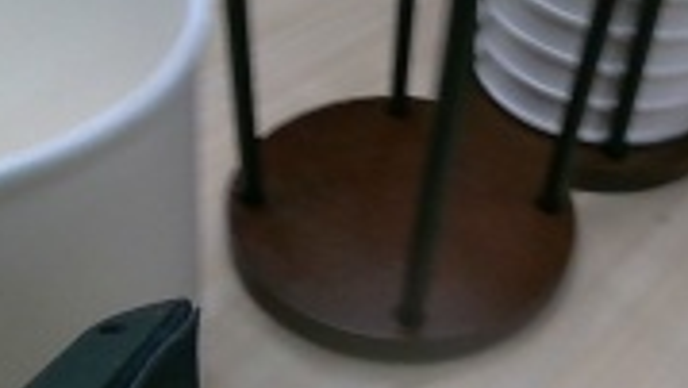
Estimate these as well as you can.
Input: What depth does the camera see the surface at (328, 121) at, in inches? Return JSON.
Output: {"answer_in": 11.2}
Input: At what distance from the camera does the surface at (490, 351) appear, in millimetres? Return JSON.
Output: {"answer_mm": 228}
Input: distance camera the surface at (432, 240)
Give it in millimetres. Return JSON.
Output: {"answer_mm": 195}
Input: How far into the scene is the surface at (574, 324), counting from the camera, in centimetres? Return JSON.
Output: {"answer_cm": 23.6}
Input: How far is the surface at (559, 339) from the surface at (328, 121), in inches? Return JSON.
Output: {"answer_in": 4.2}
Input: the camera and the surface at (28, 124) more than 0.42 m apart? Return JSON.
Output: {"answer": false}
